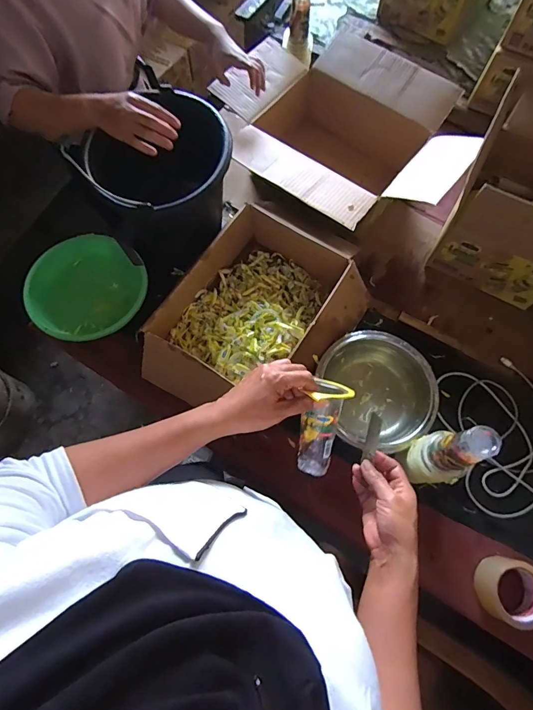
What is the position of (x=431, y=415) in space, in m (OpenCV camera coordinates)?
(0.292, 0.108, 0.669)

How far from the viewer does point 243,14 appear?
1.046 metres

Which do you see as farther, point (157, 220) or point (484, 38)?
point (484, 38)

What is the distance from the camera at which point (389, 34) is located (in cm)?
107.0

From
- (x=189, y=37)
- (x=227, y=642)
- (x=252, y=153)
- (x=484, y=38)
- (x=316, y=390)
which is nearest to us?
(x=227, y=642)

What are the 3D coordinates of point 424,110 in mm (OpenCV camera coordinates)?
(347, -540, 835)

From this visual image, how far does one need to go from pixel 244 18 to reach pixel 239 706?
1406 mm

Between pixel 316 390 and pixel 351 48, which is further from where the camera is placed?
pixel 351 48

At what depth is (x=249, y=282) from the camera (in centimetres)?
80.7

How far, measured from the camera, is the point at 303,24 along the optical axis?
913mm

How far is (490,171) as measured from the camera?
35.28 inches

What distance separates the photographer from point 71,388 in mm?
1420

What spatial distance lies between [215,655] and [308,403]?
275mm

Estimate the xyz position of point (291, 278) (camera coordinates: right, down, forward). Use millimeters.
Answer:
(55, -167, 823)

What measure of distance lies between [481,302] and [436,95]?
0.460 metres

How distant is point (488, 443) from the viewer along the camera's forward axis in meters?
0.499

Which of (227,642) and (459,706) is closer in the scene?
(227,642)

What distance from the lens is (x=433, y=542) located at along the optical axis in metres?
0.653

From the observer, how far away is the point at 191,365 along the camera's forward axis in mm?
681

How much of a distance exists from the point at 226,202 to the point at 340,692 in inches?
35.11

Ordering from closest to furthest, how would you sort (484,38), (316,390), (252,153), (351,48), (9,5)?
(316,390) → (9,5) → (252,153) → (351,48) → (484,38)

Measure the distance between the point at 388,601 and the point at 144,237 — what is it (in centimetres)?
76.6

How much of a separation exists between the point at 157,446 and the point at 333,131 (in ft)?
2.877
